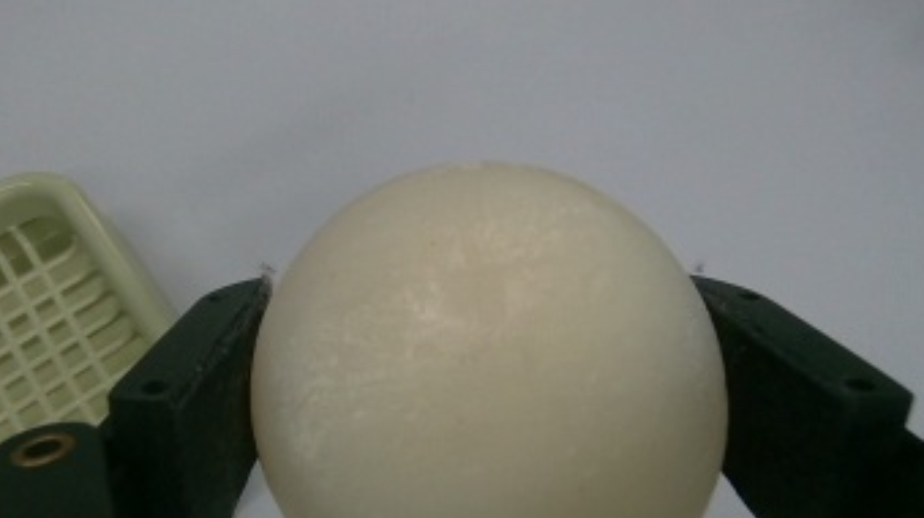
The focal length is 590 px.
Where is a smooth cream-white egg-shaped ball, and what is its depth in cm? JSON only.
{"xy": [491, 396], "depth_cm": 6.9}
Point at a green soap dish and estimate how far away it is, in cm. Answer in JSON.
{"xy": [4, 309], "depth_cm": 18.7}
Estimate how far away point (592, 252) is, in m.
0.075
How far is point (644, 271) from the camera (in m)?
0.076
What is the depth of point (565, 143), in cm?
24.3
